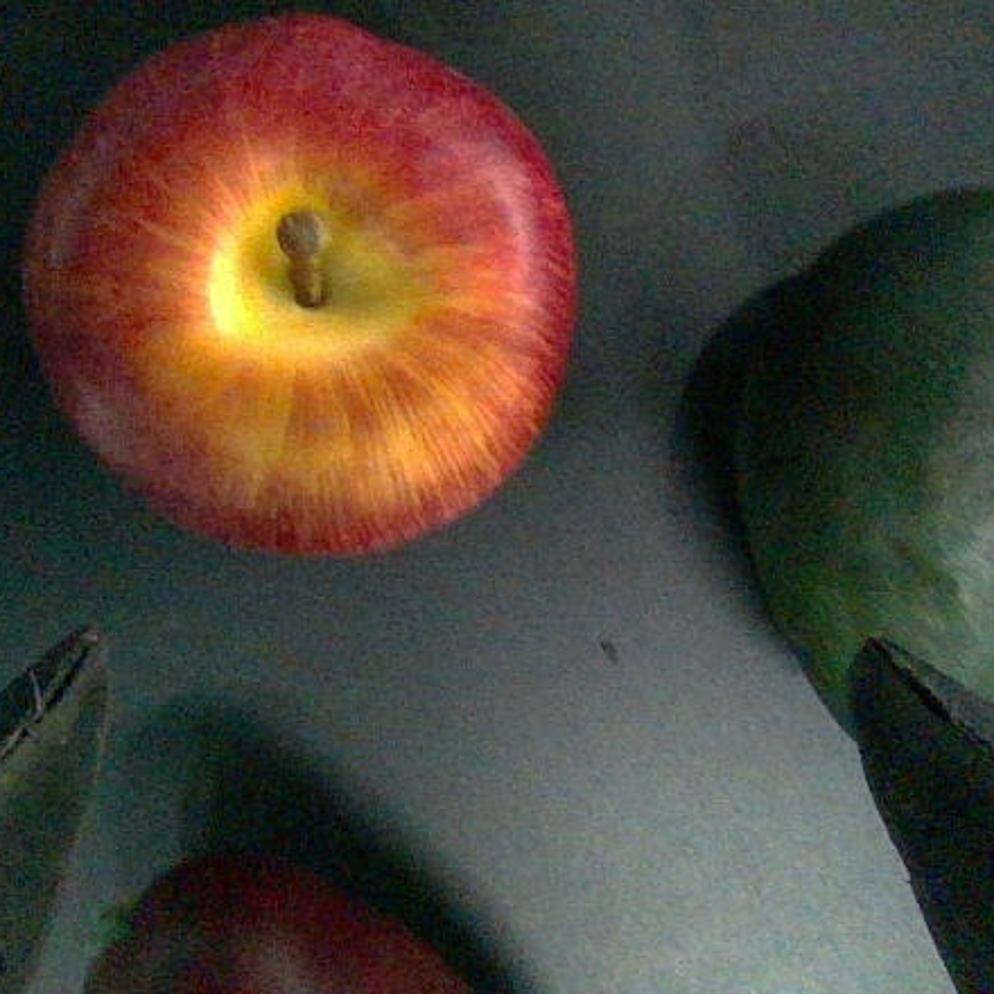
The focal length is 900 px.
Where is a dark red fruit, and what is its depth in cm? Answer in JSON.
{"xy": [258, 929], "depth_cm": 15.1}
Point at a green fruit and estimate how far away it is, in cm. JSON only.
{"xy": [936, 441], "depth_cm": 13.0}
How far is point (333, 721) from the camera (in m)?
0.182
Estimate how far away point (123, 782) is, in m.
0.183
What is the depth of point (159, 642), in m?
0.182
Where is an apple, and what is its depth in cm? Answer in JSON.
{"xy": [297, 283], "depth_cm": 12.3}
